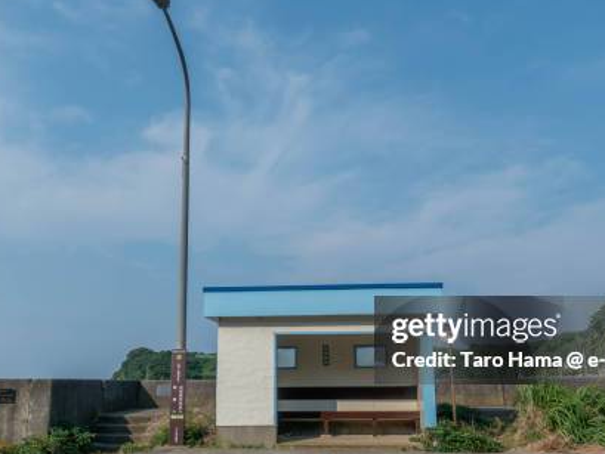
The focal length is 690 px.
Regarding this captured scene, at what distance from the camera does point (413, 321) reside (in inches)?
576

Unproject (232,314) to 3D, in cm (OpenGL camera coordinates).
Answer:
(-148, -187, -1467)

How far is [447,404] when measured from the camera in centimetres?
1886

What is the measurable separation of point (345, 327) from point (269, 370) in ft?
6.03

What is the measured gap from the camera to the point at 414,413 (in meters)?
15.7

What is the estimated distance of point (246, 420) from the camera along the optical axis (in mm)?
14403

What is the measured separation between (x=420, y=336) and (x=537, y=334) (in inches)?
134

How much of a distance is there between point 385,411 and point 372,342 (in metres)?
1.99

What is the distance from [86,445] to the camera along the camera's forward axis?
46.1 ft

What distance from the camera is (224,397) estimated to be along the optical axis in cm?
1452

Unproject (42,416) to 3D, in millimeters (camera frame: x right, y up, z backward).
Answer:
(-5284, -3852, -13888)

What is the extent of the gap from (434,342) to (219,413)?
479 cm

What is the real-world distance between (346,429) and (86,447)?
594cm

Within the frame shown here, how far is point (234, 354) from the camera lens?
579 inches

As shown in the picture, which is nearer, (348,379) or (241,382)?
(241,382)

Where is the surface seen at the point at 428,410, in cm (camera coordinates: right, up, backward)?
(258, -378, -1416)

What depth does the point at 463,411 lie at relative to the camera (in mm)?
16552

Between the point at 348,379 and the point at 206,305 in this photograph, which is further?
the point at 348,379

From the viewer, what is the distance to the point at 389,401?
16.6 metres

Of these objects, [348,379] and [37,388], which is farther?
[348,379]

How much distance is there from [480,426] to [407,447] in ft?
6.92
